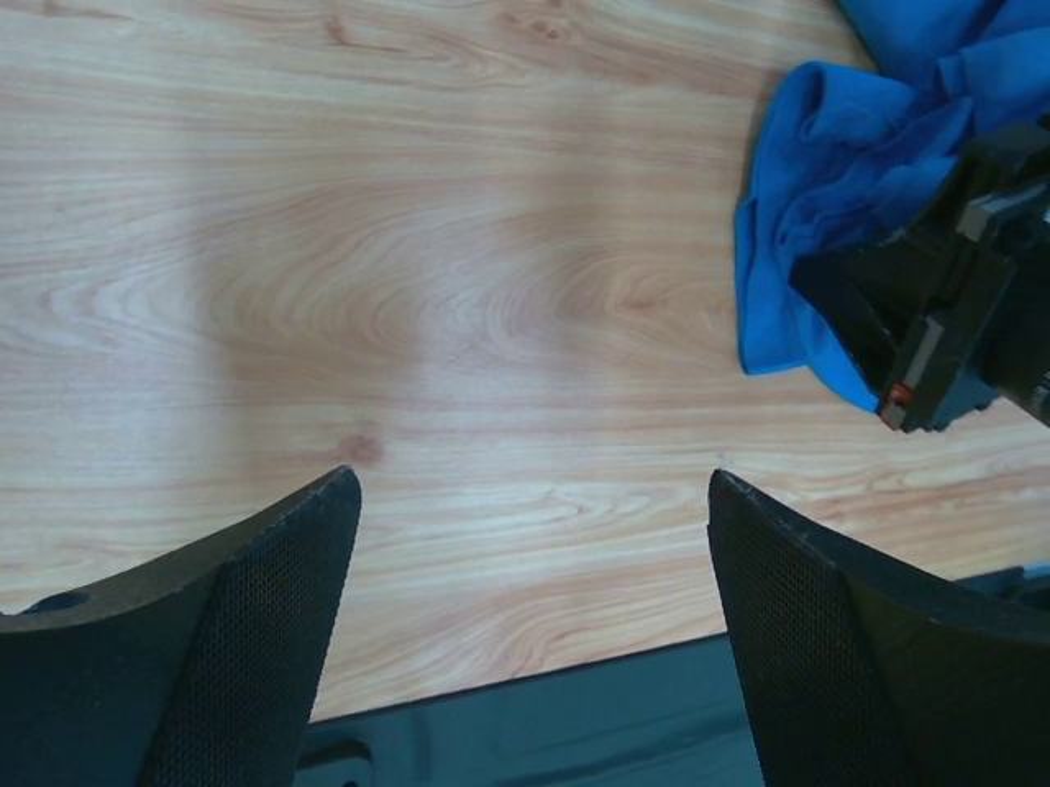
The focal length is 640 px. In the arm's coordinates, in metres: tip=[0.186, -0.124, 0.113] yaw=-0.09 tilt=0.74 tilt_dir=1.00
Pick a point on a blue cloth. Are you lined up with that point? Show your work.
Blue cloth: at (858, 146)
Spot straight below the gripper: (425, 395)
Error right in the image ≈ 0.184 m
Error up in the image ≈ 0.100 m
Image right, in the arm's axes = (cos(yaw), sin(yaw)) = (cos(-0.09), sin(-0.09)) = (0.996, -0.090)
Image up, in the arm's axes = (-sin(yaw), cos(yaw)) = (0.090, 0.996)
Move = error right × image right + error up × image up = 0.184 × (0.996, -0.090) + 0.100 × (0.090, 0.996) = (0.192, 0.083) m
New position = tip + move = (0.186, -0.124) + (0.192, 0.083) = (0.378, -0.041) m
Distance to move = √(0.192² + 0.083²) = 0.209 m
Lined up (within 0.02 m)? 0.209 ≥ 0.02, so no
